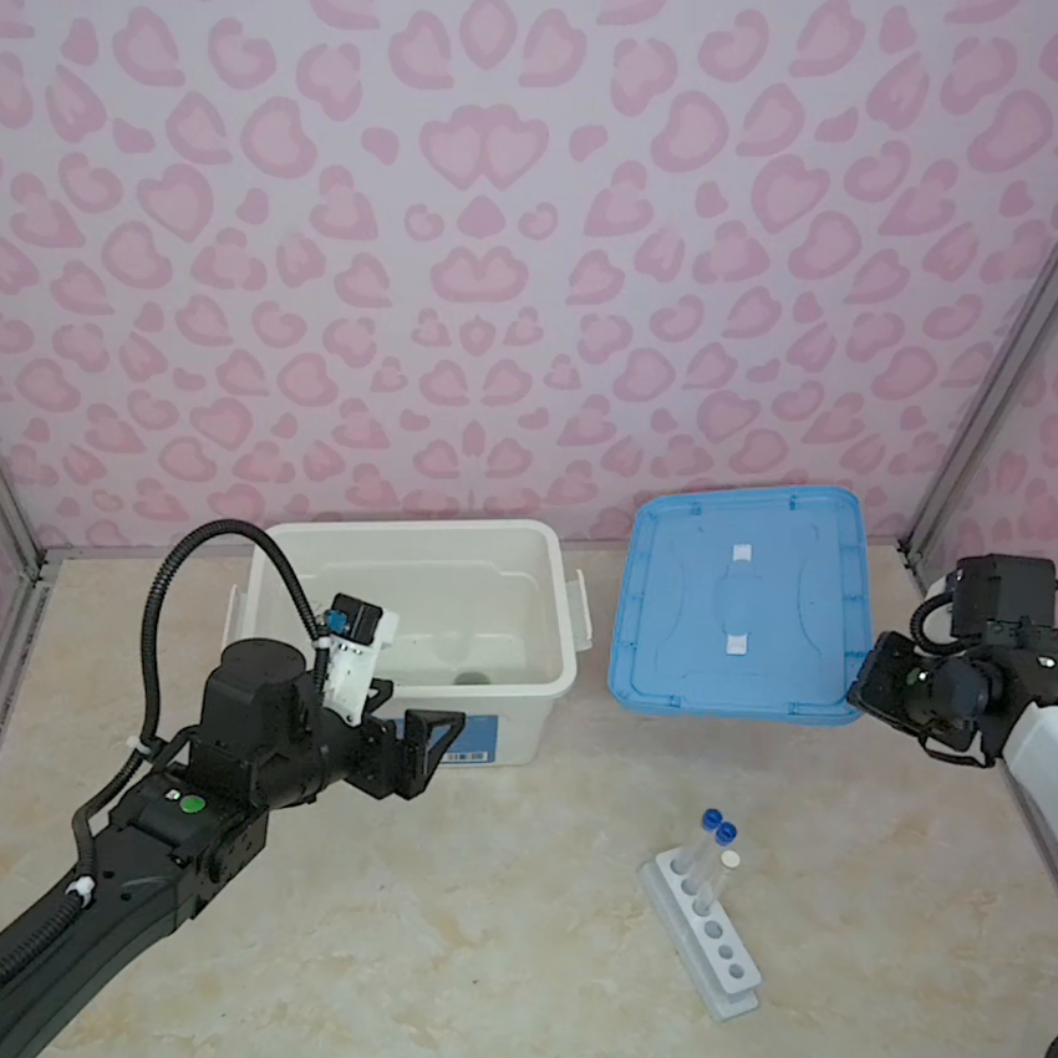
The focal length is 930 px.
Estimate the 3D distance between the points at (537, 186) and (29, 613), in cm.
79.9
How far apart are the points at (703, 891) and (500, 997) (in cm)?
21.2
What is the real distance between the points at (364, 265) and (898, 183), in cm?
53.4
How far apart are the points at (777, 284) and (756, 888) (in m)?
0.629
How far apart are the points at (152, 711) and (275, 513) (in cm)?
62.4
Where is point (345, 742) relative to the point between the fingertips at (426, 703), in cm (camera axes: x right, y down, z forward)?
-6.0, 2.1, -9.7
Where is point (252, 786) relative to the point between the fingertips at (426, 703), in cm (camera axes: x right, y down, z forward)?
-11.4, 3.9, -17.8
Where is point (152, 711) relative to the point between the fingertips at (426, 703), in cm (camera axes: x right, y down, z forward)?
-18.6, -0.7, -15.2
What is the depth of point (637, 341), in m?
1.043
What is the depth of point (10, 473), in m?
1.166
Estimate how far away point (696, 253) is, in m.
0.966
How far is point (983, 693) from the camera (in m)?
0.602
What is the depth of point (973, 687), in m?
0.612
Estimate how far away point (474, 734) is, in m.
0.946
